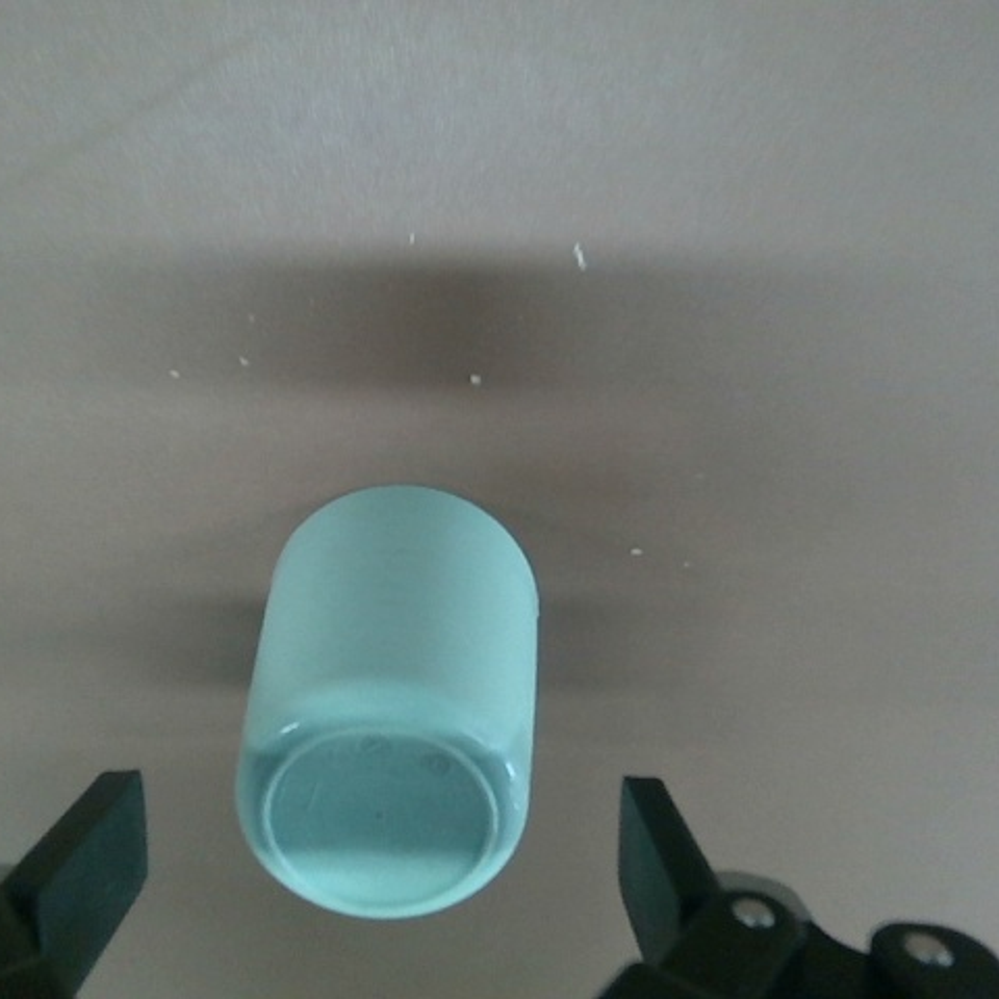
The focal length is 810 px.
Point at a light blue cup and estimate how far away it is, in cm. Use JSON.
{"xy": [386, 750], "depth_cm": 14.4}
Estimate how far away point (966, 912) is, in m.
0.27
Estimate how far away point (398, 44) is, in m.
0.18
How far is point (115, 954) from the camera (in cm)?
27.8
